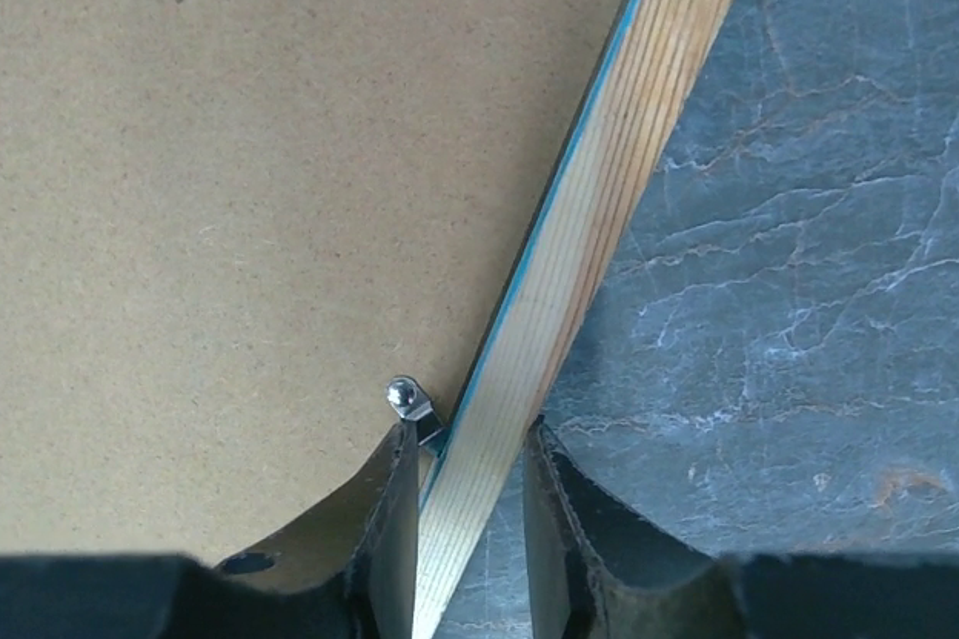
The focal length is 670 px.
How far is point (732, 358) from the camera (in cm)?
15.6
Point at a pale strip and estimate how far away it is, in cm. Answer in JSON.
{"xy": [667, 25], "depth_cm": 12.3}
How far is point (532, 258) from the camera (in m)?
0.142
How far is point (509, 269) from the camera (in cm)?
14.8
